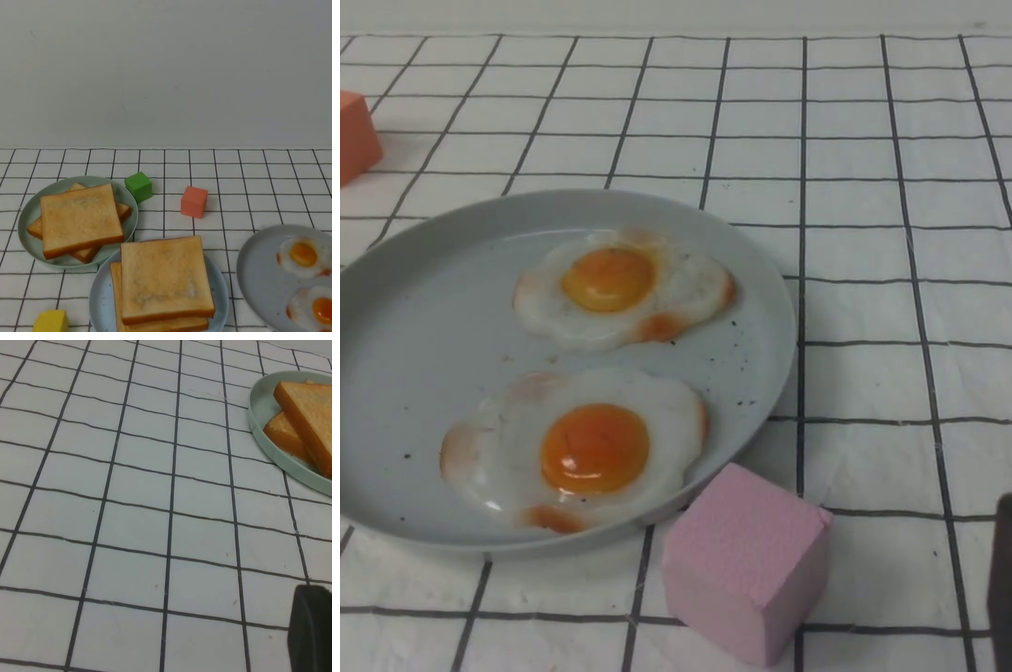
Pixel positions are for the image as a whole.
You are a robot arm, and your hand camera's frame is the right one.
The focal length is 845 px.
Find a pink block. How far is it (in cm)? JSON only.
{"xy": [744, 559], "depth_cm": 22.2}
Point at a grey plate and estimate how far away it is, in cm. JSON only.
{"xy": [390, 355], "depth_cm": 32.6}
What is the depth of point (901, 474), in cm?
28.2
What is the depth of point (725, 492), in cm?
23.7
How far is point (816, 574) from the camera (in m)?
0.24
